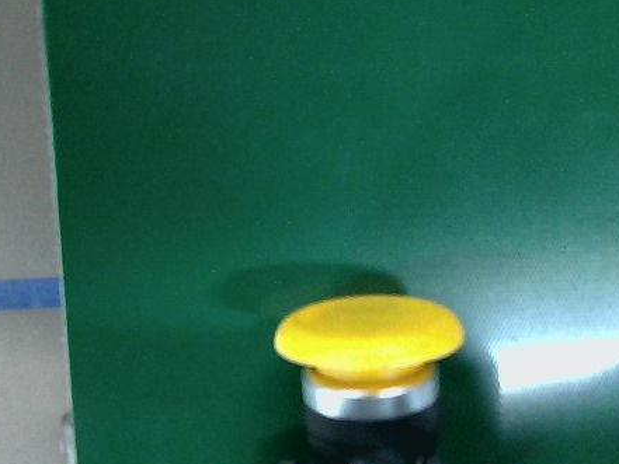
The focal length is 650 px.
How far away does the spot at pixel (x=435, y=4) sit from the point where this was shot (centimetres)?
Approximately 14.4 centimetres.

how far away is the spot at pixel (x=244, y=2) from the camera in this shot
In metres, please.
0.141 metres, roughly.

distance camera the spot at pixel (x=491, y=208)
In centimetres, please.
Somewhere near 14.9 centimetres.

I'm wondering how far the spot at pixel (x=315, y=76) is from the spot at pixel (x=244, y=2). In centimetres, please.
Close to 2.1 centimetres.

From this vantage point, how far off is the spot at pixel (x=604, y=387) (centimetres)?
I'd say 15.5 centimetres.

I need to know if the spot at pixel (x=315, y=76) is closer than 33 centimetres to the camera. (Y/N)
Y

